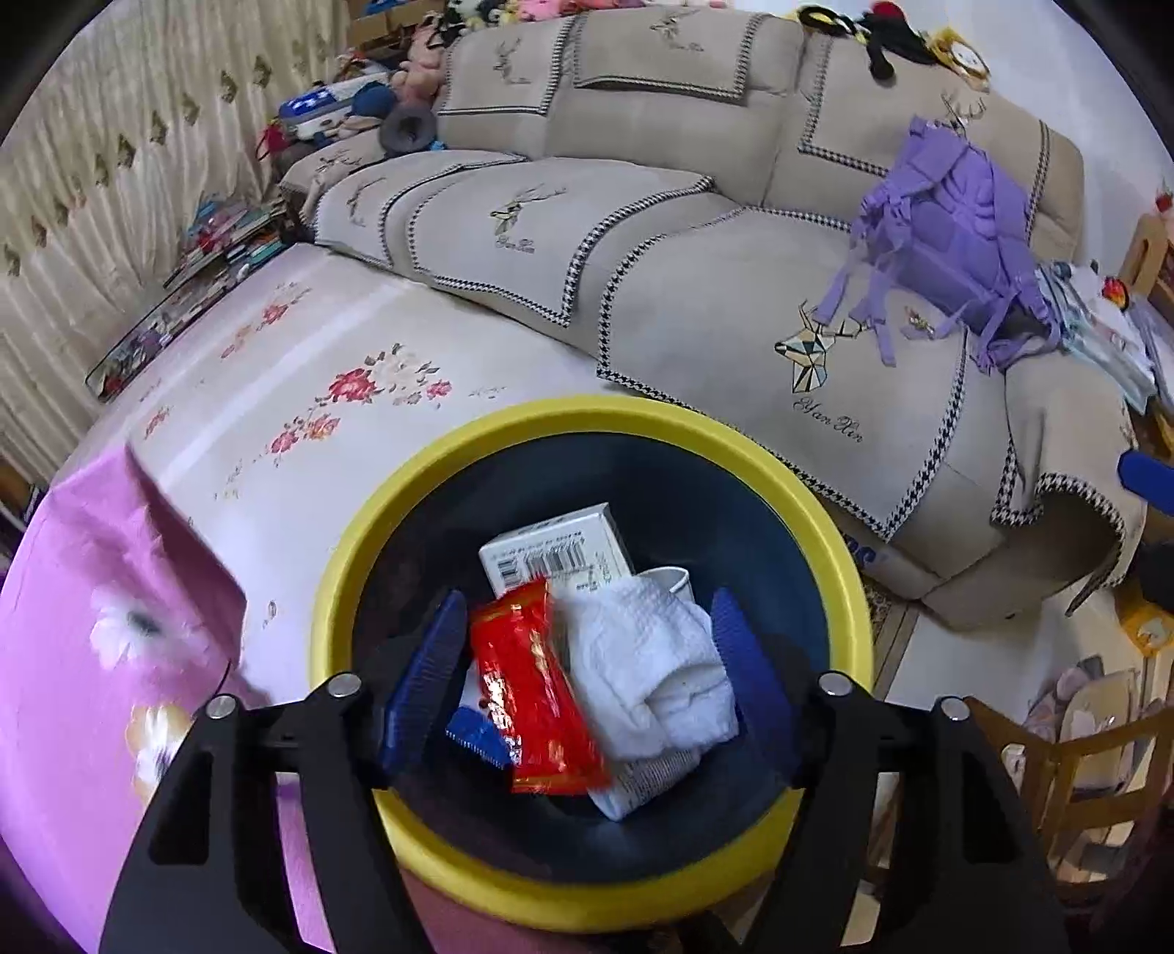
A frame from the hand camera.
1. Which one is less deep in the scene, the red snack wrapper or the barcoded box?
the red snack wrapper
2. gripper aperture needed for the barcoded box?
Best guess: 0.035 m.
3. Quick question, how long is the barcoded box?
I'd guess 0.073 m.
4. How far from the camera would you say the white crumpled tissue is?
It's 0.194 m away.
